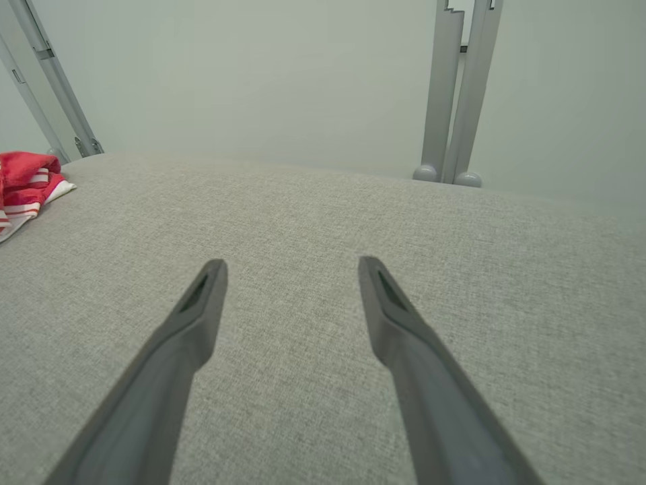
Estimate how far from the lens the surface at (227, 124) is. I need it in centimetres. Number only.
72.6
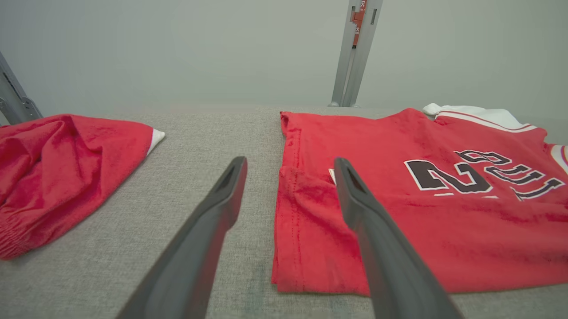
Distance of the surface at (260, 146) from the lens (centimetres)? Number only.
26.0
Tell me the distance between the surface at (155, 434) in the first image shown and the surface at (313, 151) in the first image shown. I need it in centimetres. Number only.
65.4
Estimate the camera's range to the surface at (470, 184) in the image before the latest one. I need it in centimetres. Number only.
57.3
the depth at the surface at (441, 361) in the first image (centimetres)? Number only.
7.7
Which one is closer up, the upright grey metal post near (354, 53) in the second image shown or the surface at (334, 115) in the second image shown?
surface at (334, 115) in the second image shown
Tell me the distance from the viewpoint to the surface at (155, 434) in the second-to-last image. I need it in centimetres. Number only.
5.8
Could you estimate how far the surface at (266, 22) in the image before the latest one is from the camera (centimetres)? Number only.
56.0
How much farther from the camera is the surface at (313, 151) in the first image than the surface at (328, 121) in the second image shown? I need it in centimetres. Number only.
36.5
